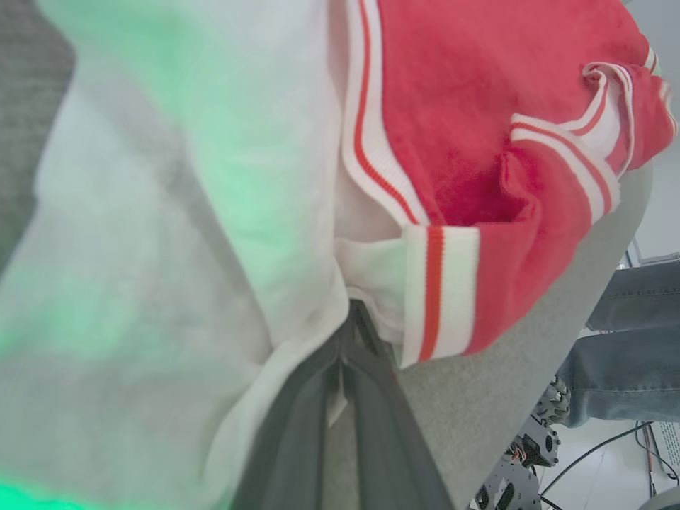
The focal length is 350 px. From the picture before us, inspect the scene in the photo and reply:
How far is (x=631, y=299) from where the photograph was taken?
25.93 inches

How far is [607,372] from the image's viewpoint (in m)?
0.526

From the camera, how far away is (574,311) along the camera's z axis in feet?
0.597

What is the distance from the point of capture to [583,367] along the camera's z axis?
549 mm

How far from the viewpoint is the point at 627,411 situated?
0.512 meters

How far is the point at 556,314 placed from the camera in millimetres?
170

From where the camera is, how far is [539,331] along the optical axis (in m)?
0.159

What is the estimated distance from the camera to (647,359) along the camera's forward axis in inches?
19.81
